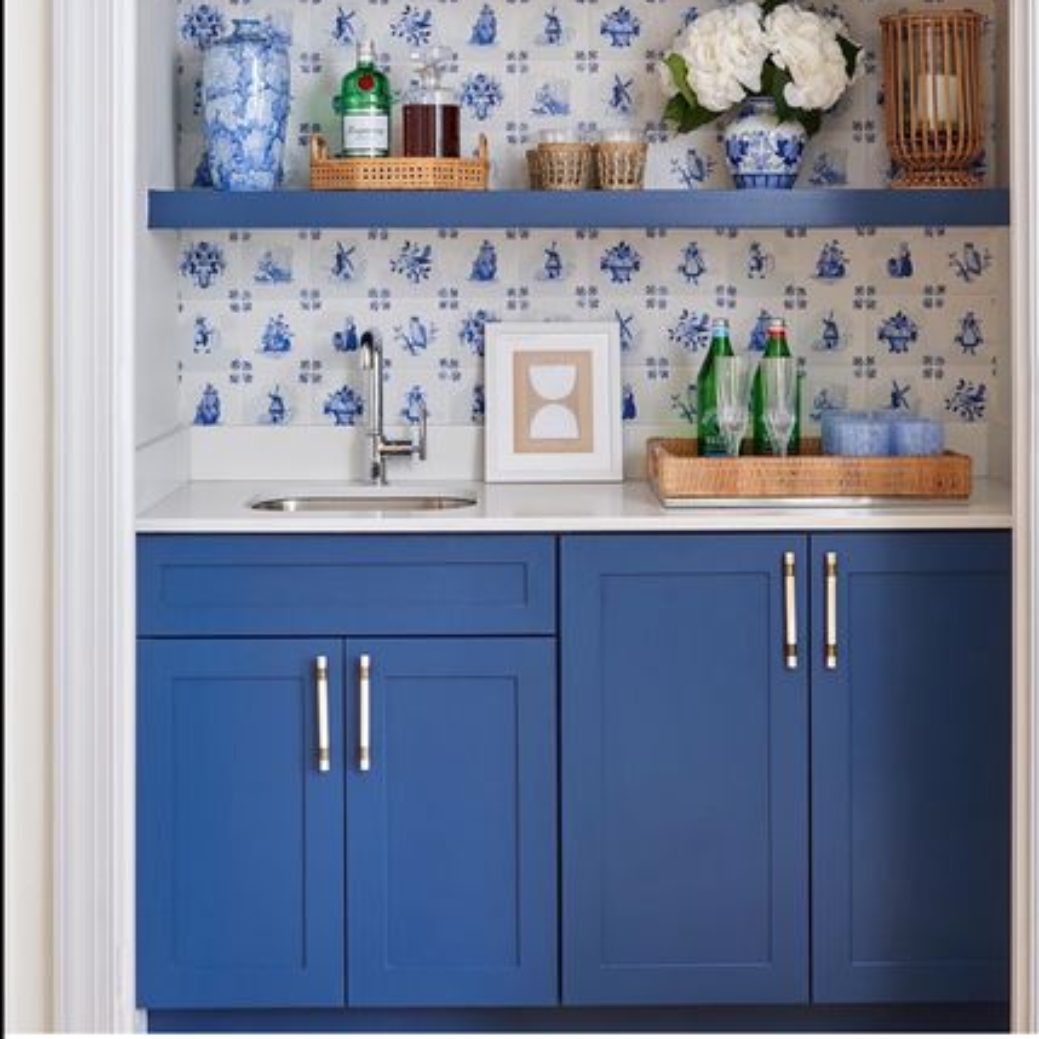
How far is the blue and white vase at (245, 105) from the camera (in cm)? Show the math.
Edge pixels: (245, 19), (245, 191)
Real size ≈ 31.1 cm
Size in pixels = 191 - 19 = 172 px
Focal length ≈ 1710 px
Distance = focal length · real size / size in pixels = 1710 · 31.1 / 172 = 309.2 cm
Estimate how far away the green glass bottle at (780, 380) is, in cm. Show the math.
Edge pixels: (778, 320), (776, 456)
Real size ≈ 24.6 cm
Size in pixels = √((778 - 776)² + (456 - 320)²) = 136 px
Distance = focal length · real size / size in pixels = 1710 · 24.6 / 136 = 309.3 cm
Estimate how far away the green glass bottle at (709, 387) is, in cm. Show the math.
Edge pixels: (720, 321), (709, 457)
Real size ≈ 24.6 cm
Size in pixels = √((720 - 709)² + (457 - 321)²) = 136 px
Distance = focal length · real size / size in pixels = 1710 · 24.6 / 136 = 309.3 cm
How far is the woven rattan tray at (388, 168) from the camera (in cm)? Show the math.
Edge pixels: (308, 162), (490, 162)
Real size ≈ 32.1 cm
Size in pixels = 490 - 308 = 182 px
Distance = focal length · real size / size in pixels = 1710 · 32.1 / 182 = 301.6 cm
